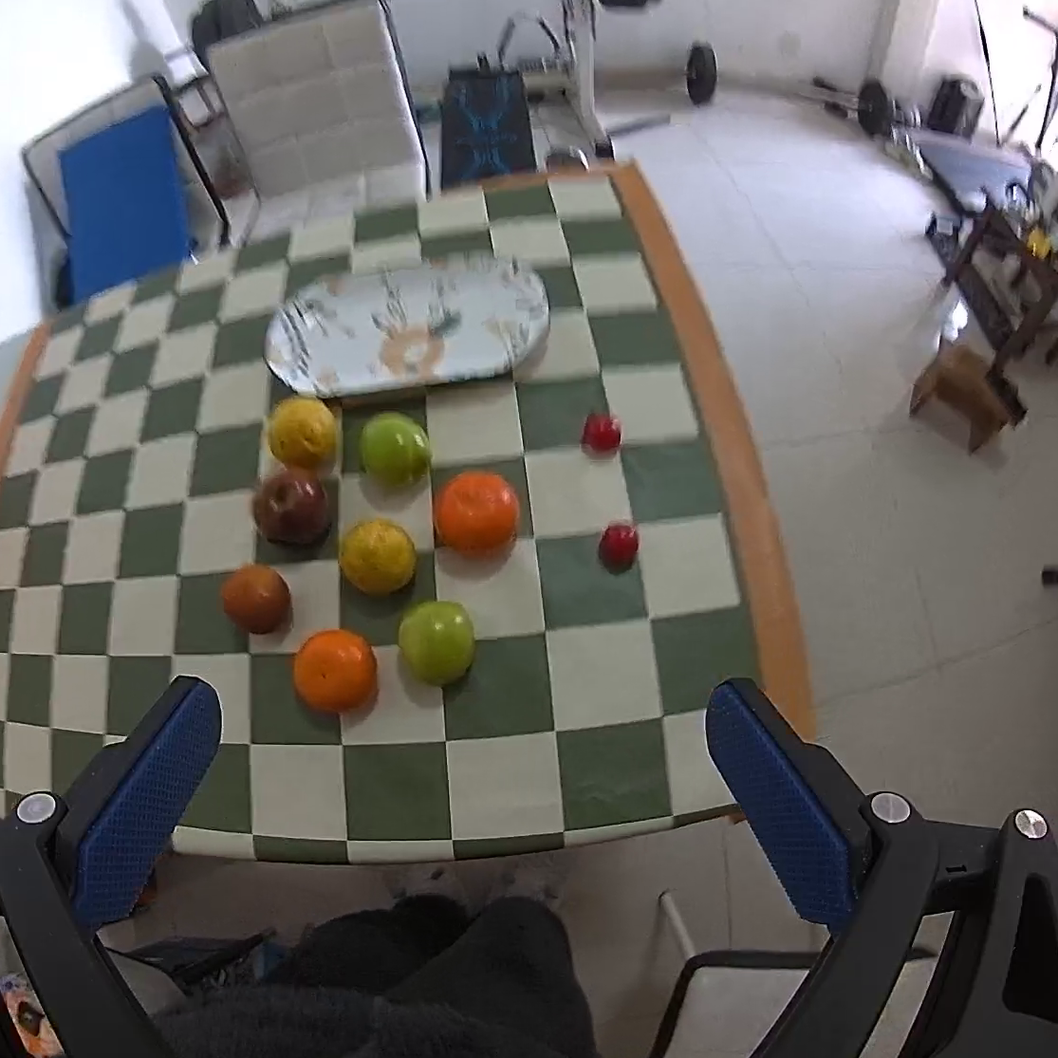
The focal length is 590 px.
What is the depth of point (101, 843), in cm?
6.5
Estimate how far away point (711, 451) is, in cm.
46.0
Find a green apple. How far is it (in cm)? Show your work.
Location: (437, 641)
Endpoints: (436, 601), (436, 685)
Span in the image = 685 - 601 = 84 px
True span ≈ 6.0 cm
Distance = focal length · true span / span in the image = 590 · 6.0 / 84 = 42.1 cm
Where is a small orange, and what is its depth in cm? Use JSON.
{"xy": [337, 663], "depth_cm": 39.0}
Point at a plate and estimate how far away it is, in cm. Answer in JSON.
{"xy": [396, 329], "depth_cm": 54.6}
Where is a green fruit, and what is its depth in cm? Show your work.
Location: (396, 449)
Endpoints: (395, 413), (395, 486)
Span in the image = 486 - 413 = 73 px
True span ≈ 5.9 cm
Distance = focal length · true span / span in the image = 590 · 5.9 / 73 = 47.7 cm
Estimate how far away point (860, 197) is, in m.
1.529
